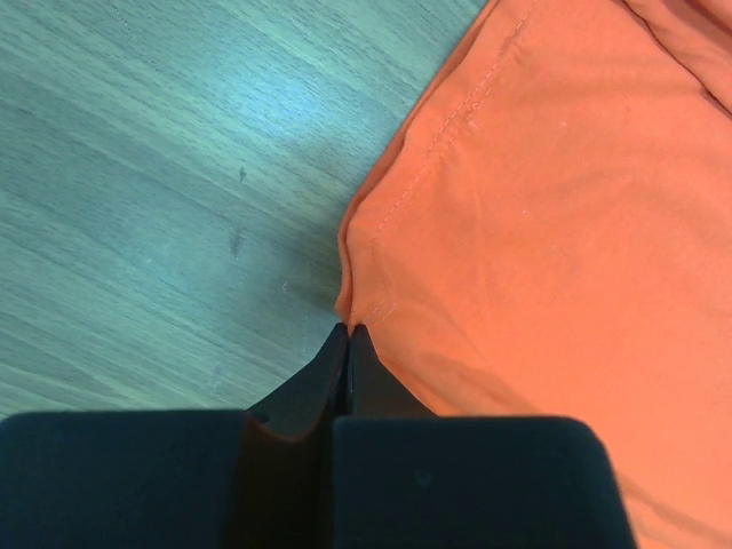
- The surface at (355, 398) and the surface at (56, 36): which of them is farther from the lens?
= surface at (56, 36)
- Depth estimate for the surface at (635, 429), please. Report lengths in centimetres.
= 22.9
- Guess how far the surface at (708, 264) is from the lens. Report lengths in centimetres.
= 21.3
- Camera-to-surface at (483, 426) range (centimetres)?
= 3.3
